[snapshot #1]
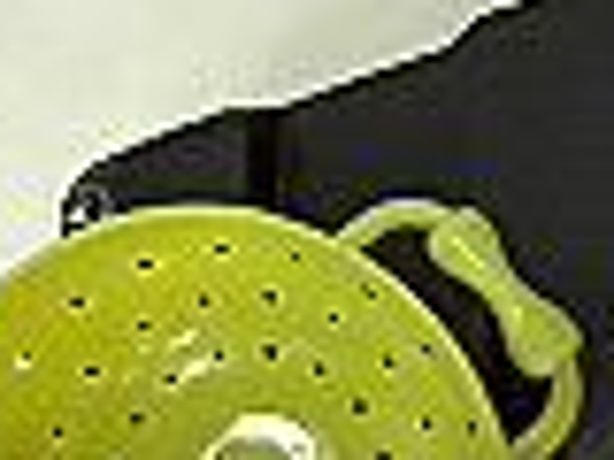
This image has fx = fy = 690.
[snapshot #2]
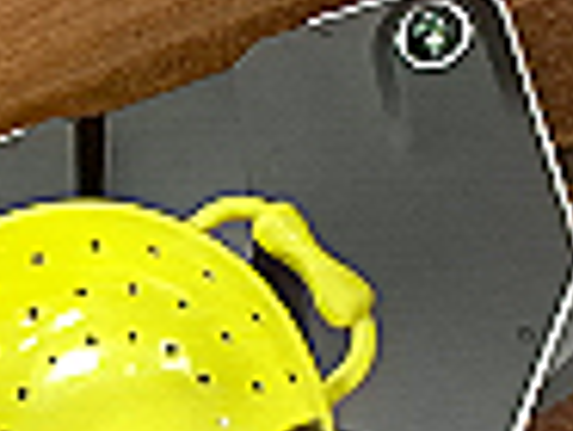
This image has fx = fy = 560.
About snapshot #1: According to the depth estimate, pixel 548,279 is 0.405 meters from the camera.
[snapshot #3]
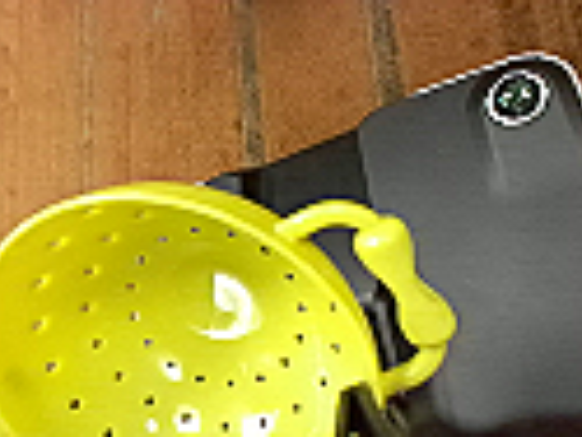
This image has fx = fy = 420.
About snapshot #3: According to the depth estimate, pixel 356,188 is 0.535 meters from the camera.
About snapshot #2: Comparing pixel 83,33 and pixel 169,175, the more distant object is pixel 83,33.
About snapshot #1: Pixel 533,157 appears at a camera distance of 0.426 meters.
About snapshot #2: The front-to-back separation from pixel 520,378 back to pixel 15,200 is 0.223 meters.
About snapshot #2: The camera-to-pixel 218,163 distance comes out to 0.544 meters.
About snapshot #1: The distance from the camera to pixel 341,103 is 0.603 meters.
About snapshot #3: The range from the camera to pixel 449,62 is 0.728 meters.
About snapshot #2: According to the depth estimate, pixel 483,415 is 0.379 meters from the camera.
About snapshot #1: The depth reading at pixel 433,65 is 0.544 meters.
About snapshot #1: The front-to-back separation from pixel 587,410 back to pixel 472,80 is 0.085 meters.
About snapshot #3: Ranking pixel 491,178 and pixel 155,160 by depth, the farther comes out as pixel 155,160.
